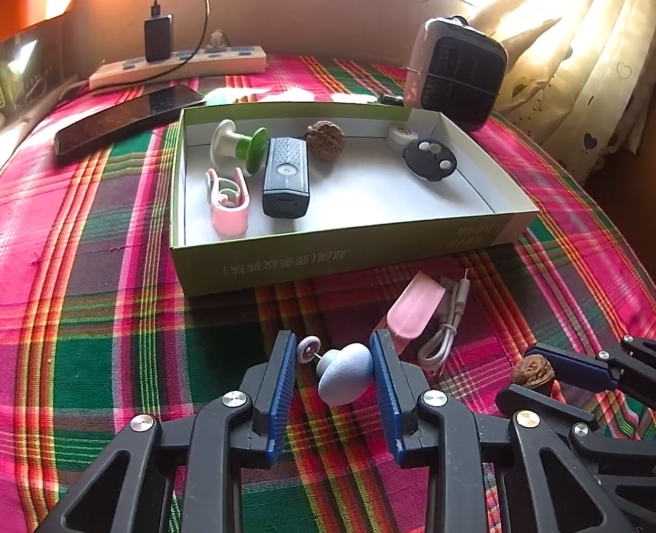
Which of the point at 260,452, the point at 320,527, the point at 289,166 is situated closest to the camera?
the point at 260,452

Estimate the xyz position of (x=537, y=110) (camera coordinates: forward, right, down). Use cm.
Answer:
(59.5, 53.8, -39.7)

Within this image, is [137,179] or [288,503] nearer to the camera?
[288,503]

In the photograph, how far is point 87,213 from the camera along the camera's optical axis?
165mm

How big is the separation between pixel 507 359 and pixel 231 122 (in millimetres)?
236

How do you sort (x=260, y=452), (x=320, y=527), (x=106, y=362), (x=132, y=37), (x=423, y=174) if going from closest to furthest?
(x=260, y=452), (x=320, y=527), (x=106, y=362), (x=423, y=174), (x=132, y=37)

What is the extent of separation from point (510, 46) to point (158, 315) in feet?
2.249

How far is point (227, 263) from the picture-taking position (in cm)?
13.2

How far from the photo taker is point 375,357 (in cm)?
10.8

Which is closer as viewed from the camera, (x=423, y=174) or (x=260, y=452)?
(x=260, y=452)

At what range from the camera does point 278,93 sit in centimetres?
31.6

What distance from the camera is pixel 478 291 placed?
182 mm

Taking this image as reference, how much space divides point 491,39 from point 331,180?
274 millimetres

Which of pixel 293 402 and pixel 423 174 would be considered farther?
pixel 423 174

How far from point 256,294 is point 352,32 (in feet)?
1.828

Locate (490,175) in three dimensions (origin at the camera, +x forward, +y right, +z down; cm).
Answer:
(23.3, 13.9, -7.8)

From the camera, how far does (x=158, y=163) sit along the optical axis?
0.681 ft

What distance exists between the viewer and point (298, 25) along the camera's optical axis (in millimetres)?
439

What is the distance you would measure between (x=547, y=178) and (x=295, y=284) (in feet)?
1.233

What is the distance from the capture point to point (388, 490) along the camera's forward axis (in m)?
0.104

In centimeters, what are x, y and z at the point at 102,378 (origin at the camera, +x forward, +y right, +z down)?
(11.0, -10.4, 5.2)

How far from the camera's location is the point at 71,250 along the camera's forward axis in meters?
0.145

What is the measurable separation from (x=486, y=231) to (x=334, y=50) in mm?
501
